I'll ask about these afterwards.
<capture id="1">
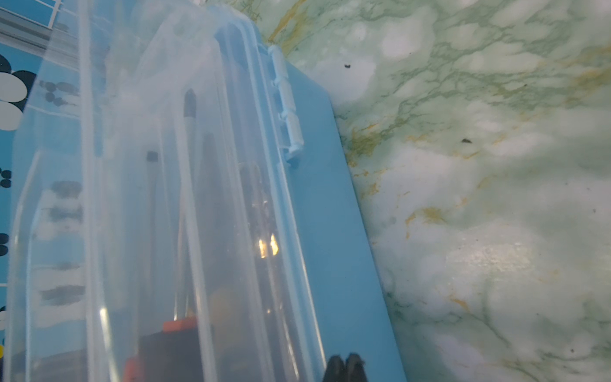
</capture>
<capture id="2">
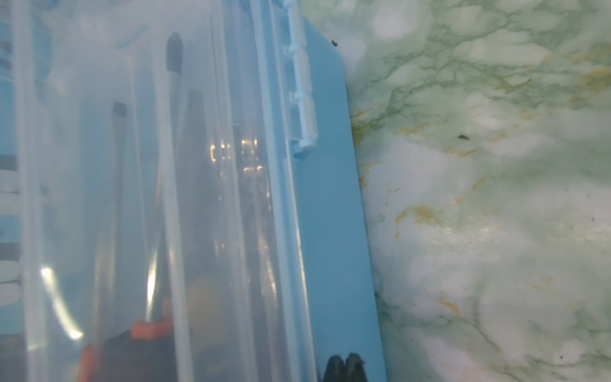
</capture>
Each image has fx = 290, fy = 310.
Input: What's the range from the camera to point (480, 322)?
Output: 12.0 centimeters
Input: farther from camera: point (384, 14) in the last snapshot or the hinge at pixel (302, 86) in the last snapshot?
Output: point (384, 14) in the last snapshot
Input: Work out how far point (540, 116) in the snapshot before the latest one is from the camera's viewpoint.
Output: 11.8 centimeters
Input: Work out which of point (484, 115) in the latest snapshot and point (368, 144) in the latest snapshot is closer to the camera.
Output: point (484, 115) in the latest snapshot
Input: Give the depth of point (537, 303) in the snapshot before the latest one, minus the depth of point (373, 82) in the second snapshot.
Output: -4.6 centimeters
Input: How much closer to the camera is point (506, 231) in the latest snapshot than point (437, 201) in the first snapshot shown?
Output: 2.8 centimeters
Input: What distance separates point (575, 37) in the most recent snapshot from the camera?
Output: 10.6 centimeters
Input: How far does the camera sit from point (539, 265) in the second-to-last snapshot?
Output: 11.2 centimeters
